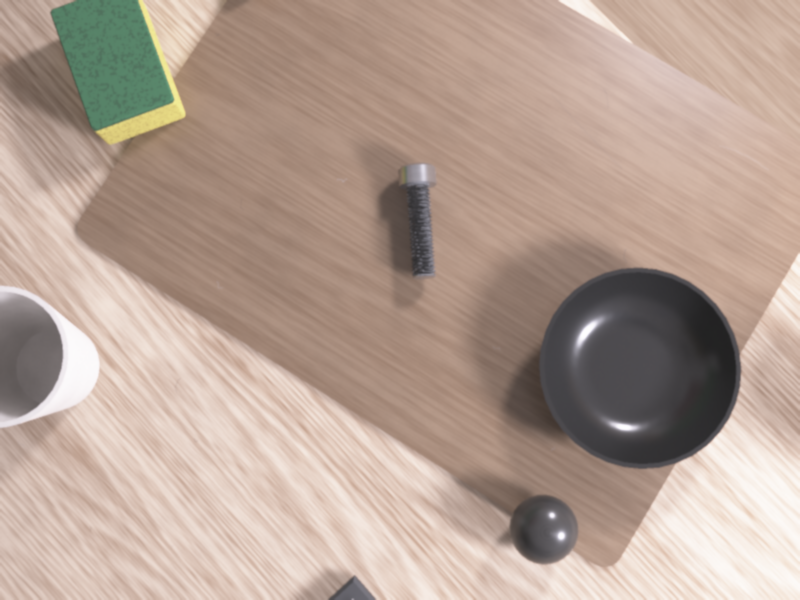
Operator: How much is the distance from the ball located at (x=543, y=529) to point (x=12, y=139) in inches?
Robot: 17.2
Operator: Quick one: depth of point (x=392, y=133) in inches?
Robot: 27.4
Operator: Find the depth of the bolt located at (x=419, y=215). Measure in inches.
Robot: 26.4
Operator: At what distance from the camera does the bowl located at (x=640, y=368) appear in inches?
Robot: 26.4
